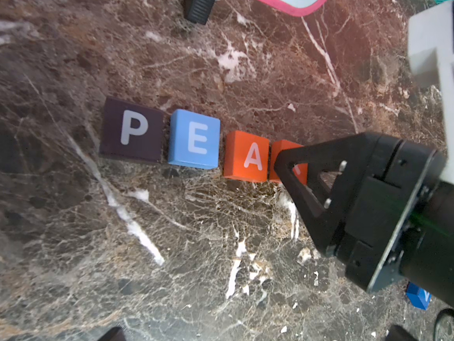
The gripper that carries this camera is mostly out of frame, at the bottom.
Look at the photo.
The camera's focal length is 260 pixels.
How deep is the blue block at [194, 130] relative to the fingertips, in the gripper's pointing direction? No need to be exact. Close to 10 cm.
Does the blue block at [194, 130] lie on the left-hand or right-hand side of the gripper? Left, no doubt.
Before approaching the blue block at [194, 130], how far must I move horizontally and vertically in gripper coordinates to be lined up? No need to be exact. Move 4 cm left and 5 cm up.
